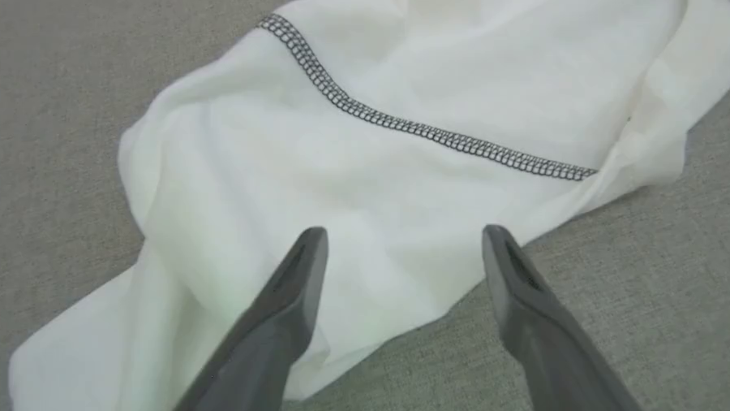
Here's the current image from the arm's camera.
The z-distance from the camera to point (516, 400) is 0.134 metres.
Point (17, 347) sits 0.171 metres from the camera.
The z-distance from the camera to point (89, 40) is 0.262 metres.
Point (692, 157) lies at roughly 0.163 metres from the camera.
